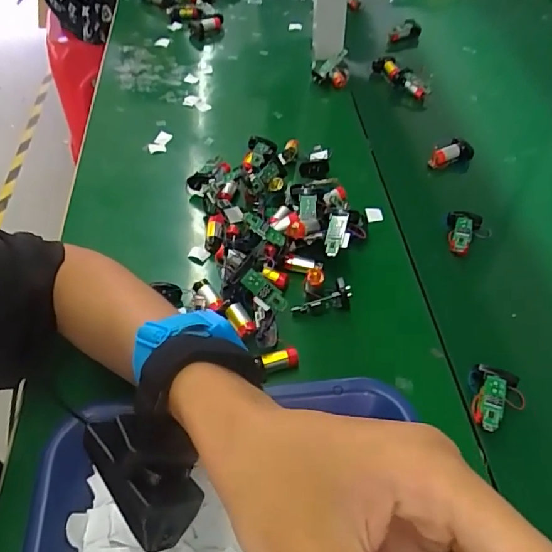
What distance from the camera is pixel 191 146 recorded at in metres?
0.566

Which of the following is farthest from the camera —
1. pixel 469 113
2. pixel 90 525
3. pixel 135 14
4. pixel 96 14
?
pixel 96 14

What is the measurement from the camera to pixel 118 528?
0.305 m

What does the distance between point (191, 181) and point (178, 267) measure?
0.321 ft

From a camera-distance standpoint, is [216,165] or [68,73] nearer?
[216,165]

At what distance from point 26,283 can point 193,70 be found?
49.0 centimetres

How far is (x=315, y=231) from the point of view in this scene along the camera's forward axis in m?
0.442

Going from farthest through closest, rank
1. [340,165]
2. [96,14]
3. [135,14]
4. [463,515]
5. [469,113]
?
[96,14] → [135,14] → [469,113] → [340,165] → [463,515]

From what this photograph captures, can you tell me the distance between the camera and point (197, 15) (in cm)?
77.2

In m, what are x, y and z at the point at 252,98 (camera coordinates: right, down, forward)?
(-0.032, -0.243, 0.660)

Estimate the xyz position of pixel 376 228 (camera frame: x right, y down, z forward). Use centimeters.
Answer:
(10.5, -5.0, 50.7)

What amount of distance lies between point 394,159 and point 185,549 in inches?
23.65

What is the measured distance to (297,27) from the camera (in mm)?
774

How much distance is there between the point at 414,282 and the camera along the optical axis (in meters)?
0.475

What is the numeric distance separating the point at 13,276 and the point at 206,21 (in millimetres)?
610

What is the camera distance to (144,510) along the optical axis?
0.689 feet

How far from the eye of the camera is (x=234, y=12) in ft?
2.721

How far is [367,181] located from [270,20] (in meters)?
0.411

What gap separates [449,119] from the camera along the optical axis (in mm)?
672

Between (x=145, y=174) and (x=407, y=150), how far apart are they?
1.250 ft

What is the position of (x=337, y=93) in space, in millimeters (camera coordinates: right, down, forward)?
(85, -251, 663)

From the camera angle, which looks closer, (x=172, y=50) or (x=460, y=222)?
(x=460, y=222)
